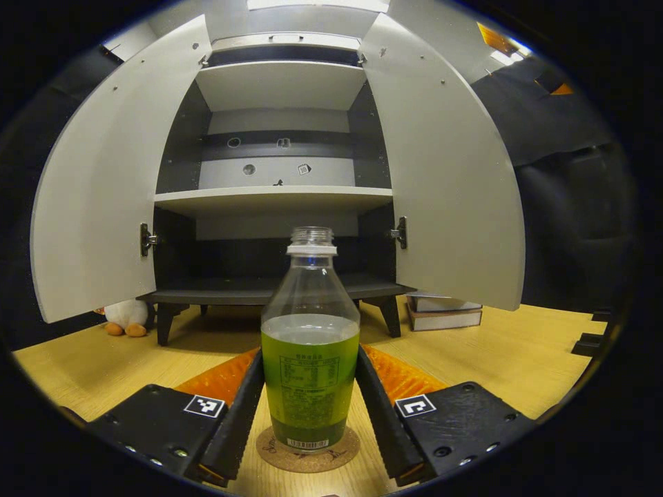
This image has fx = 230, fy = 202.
lens-to-point at (x=300, y=90) distance	50.7 cm
distance from camera to the cabinet at pixel (x=277, y=200)	40.3 cm
the point at (x=199, y=255) camera distance	54.2 cm
Distance (the cabinet at pixel (x=277, y=200), the point at (x=285, y=155))	29.9 cm
the point at (x=285, y=155) z-depth	60.9 cm
depth diff the point at (x=381, y=237) - the point at (x=213, y=206)	8.0 cm
the point at (x=400, y=223) depth	37.1 cm
the point at (x=240, y=264) depth from viewpoint	57.5 cm
